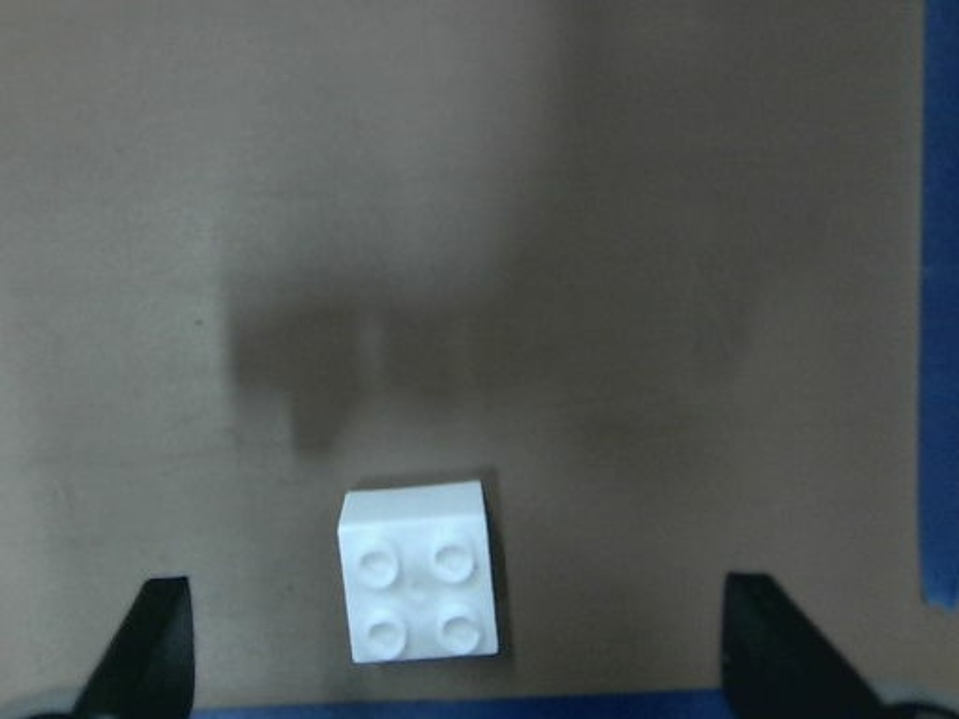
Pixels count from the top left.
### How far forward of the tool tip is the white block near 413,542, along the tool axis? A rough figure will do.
Still 2 cm.

